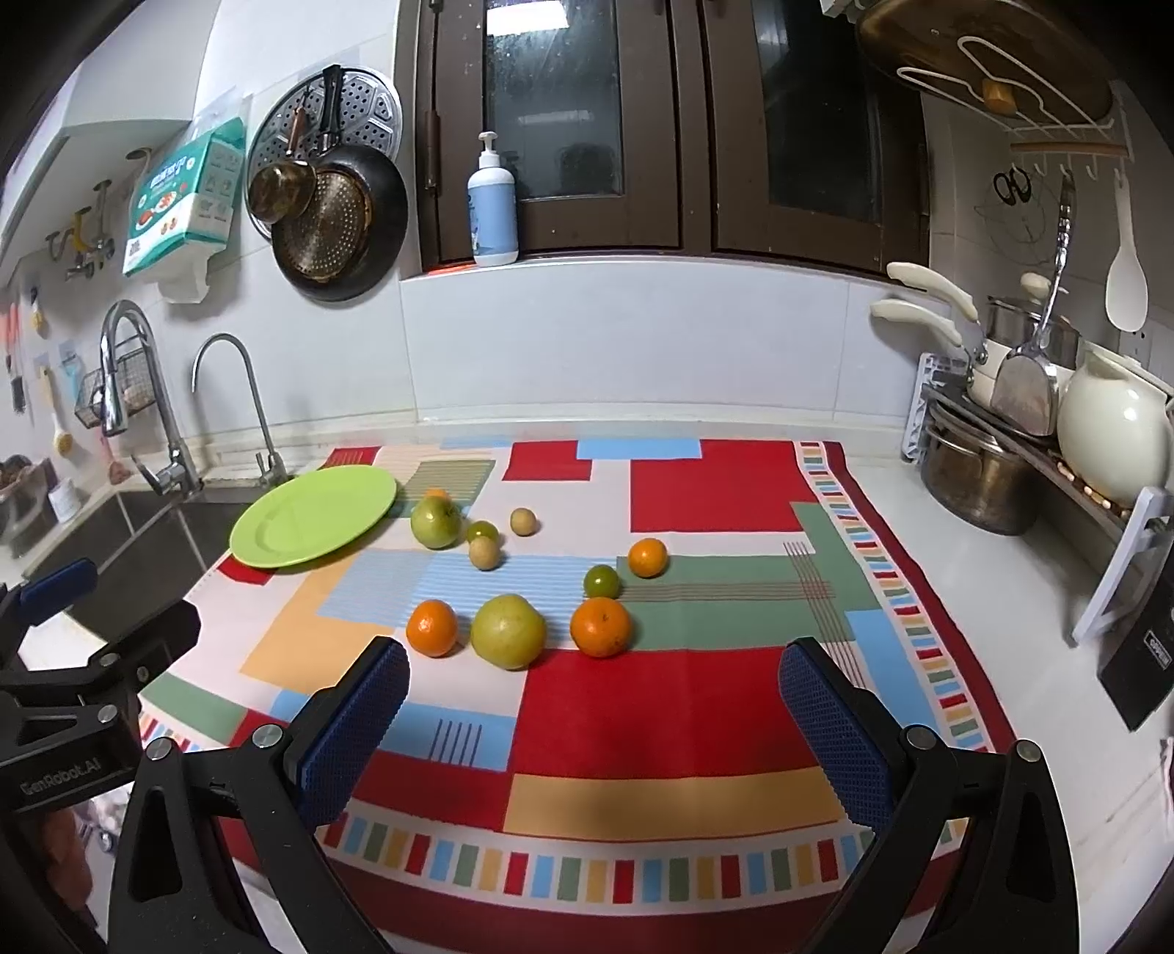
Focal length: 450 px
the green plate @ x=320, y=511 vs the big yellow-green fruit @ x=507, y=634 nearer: big yellow-green fruit
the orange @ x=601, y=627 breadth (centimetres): 4.0
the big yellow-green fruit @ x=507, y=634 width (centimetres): 4.8
